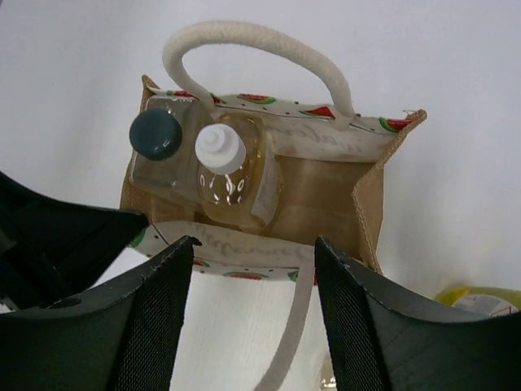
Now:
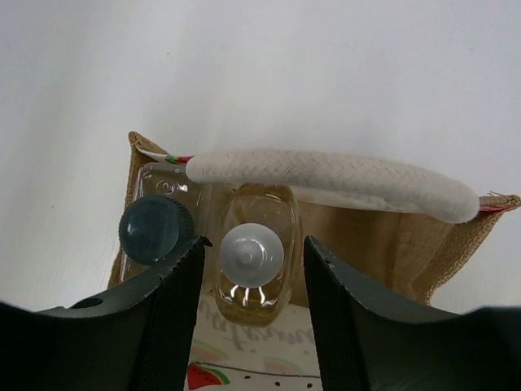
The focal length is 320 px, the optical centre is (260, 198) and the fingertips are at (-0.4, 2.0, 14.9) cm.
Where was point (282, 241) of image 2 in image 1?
[246, 144]
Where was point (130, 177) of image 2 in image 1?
[141, 107]
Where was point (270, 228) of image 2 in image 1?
[236, 131]
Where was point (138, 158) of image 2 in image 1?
[147, 93]
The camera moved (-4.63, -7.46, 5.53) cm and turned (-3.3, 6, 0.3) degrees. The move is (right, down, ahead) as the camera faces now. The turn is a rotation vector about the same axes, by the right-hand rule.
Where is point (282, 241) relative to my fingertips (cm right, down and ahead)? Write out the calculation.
Match in image 1: (246, 144)
Lens distortion: small
Corrected for the turn = (246, 144) rotated by (3.3, -6, -0.3) degrees = (211, 124)
Shift in y = 124 − 241 = -117 px
Pixels from centre = 124 − 198 = -74 px
Depth = (focal length × move down − pixels from centre × move ahead) / shift = (320 × (-7.46) − (-74) × 5.53) / (-117) = (-2387.2 − (-409.22)) / (-117) = -1977.98 / (-117) = 16.9 cm
Right of the camera = (x − centre x) × depth / focal length = (282 − 260) × 16.9 / 320 = 1.2 cm
Down from the camera = (y − centre y) × depth / focal length = (241 − 198) × 16.9 / 320 = 2.3 cm
From the fingertips = (right, down, depth) − fingertips = (1.2, 2.3, 16.9) − (-0.4, 2.0, 14.9) = (1.6, 0.3, 2.0) cm
Between the fingers? maybe
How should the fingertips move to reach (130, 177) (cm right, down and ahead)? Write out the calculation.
Match in image 1: (141, 107)
Lens distortion: small
Corrected for the turn = (141, 107) rotated by (3.3, -6, -0.3) degrees = (98, 83)
Shift in y = 83 − 177 = -94 px
Pixels from centre = 83 − 198 = -115 px
Depth = (focal length × move down − pixels from centre × move ahead) / shift = (320 × (-7.46) − (-115) × 5.53) / (-94) = (-2387.2 − (-635.95)) / (-94) = -1751.25 / (-94) = 18.6 cm
Right of the camera = (x − centre x) × depth / focal length = (130 − 260) × 18.6 / 320 = -7.6 cm
Down from the camera = (y − centre y) × depth / focal length = (177 − 198) × 18.6 / 320 = -1.2 cm
From the fingertips = (right, down, depth) − fingertips = (-7.6, -1.2, 18.6) − (-0.4, 2.0, 14.9) = (-7.2, -3.2, 3.7) cm
Between the fingers? no
